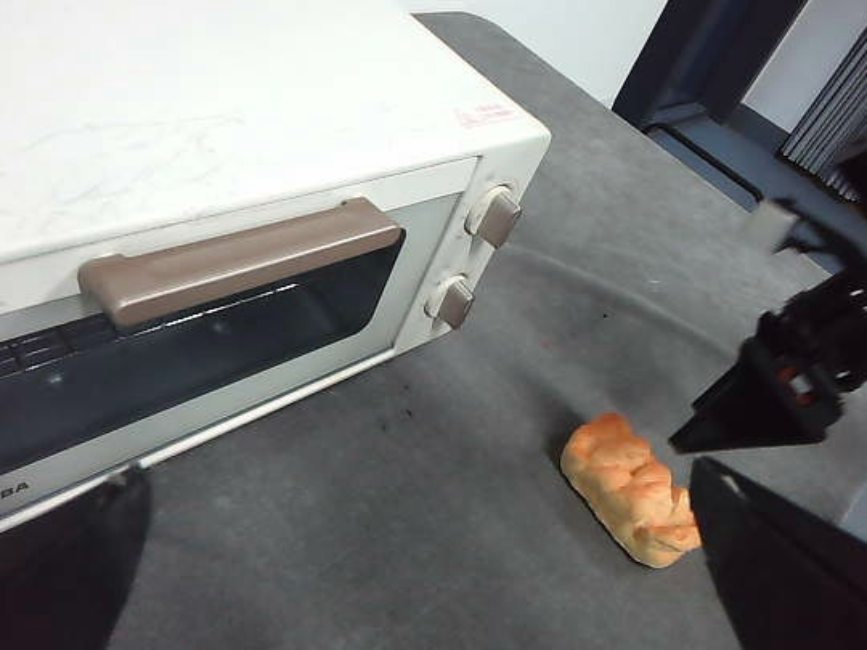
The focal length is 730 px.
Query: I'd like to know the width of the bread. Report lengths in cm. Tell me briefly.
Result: Maybe 5.7 cm.
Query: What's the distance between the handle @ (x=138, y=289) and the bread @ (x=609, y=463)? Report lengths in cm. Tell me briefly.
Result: Around 34.1 cm, point to point.
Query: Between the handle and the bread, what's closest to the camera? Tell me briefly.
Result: The handle.
